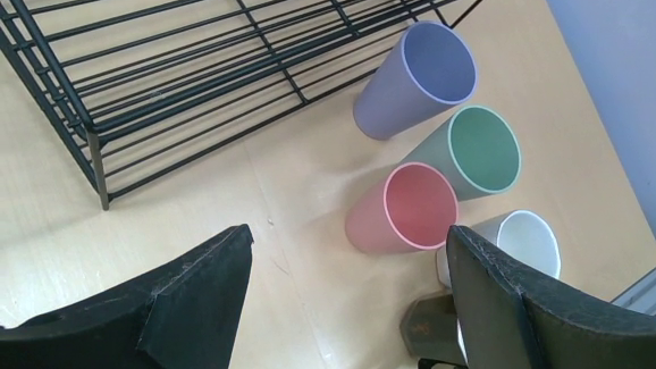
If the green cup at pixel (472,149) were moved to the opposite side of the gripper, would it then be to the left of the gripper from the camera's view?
yes

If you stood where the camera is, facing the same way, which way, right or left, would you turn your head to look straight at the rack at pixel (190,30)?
left

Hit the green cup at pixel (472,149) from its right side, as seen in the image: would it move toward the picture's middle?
yes

